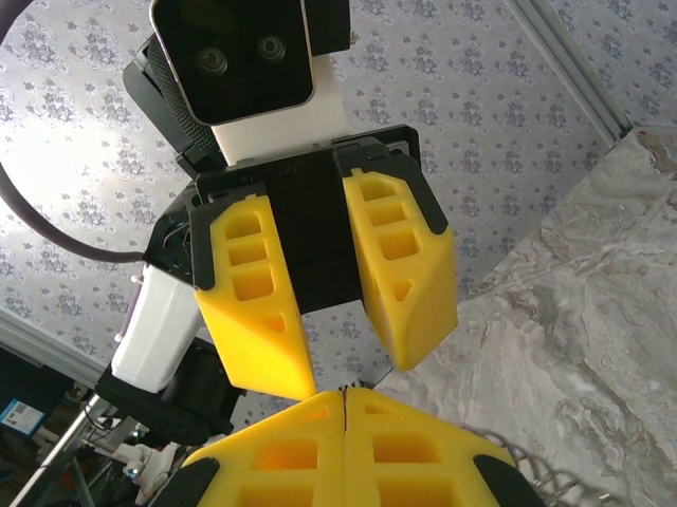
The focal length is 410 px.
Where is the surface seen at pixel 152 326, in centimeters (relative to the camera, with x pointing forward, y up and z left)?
(33.9, -6.0, 15.4)

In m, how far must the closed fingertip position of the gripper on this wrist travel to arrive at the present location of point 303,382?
0.01

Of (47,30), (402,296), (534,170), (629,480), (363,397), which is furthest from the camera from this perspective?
(534,170)

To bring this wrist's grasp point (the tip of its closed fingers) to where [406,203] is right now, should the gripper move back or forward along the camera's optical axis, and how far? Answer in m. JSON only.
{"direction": "forward", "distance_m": 0.034}

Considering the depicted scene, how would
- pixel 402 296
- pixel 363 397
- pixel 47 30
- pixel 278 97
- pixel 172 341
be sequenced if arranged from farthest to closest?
1. pixel 47 30
2. pixel 172 341
3. pixel 278 97
4. pixel 402 296
5. pixel 363 397

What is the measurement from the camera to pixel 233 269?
0.380 ft

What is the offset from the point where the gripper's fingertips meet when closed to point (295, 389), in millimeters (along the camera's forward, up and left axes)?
(9, 2, 12)

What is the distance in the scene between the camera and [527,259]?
73.9 cm

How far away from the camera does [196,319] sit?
33.2 cm

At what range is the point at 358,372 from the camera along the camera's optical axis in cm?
90.7

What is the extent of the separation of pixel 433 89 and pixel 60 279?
0.75 m

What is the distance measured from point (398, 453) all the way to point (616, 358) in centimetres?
55.7

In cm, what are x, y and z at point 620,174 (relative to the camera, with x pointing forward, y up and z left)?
(69.4, 13.5, -47.6)

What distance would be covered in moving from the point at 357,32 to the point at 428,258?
0.68 metres

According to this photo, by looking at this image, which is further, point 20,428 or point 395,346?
point 20,428

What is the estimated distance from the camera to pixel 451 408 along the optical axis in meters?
0.66

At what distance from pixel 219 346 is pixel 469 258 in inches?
31.41

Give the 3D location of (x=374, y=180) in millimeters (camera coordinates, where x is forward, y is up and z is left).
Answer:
(136, 24, -12)

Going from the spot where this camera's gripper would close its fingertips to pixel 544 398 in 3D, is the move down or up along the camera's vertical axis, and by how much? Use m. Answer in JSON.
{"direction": "down", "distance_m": 0.158}

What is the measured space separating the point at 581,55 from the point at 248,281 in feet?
2.71

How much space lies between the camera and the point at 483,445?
2.61 inches

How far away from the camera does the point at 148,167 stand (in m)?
0.70

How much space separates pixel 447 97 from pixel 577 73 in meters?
0.24

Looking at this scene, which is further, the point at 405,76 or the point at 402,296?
the point at 405,76

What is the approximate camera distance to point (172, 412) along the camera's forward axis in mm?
411

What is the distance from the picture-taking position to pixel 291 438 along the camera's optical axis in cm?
7.2

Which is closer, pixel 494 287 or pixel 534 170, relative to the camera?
pixel 494 287
